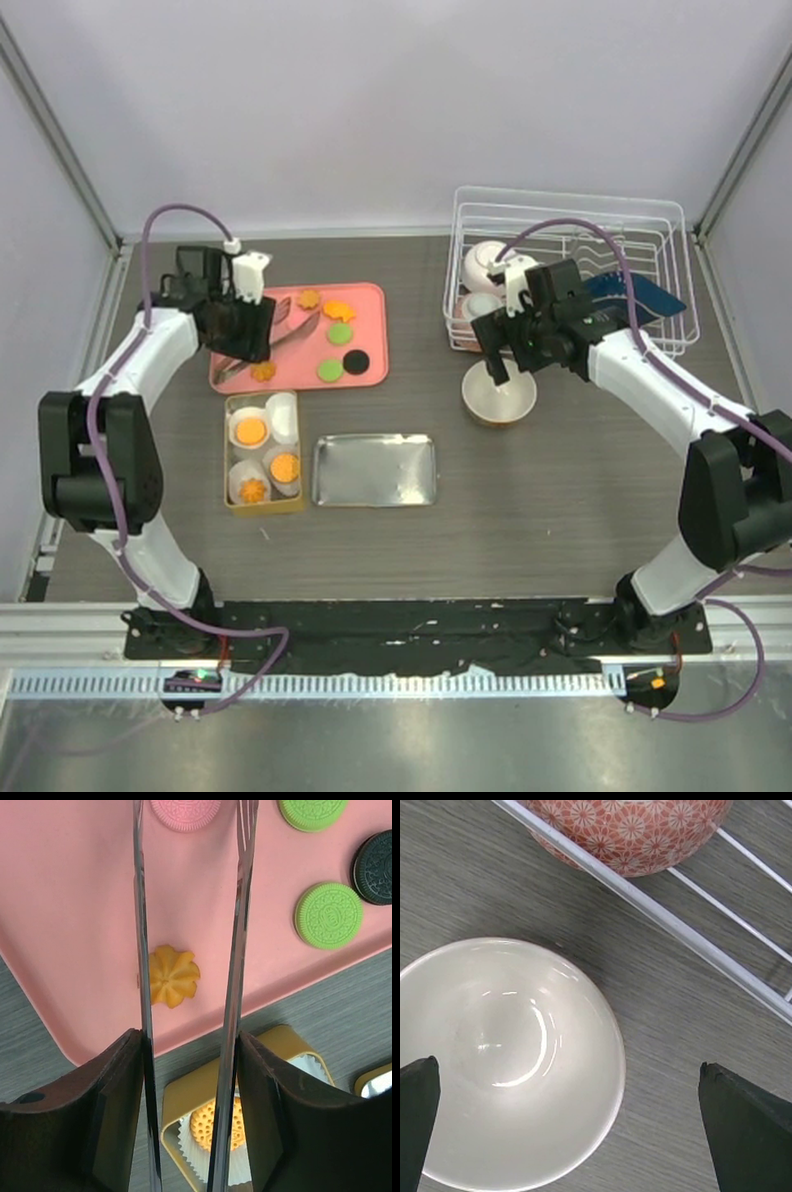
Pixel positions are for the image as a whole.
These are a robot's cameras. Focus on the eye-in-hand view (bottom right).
Tell me whether the white bowl at (x=495, y=1041) sits left of the fingers.
(A) No (B) Yes
Answer: B
What distance is the white bowl at (x=495, y=1041) from the camera at?
(A) 24.9 cm (B) 36.4 cm (C) 17.1 cm
Answer: A
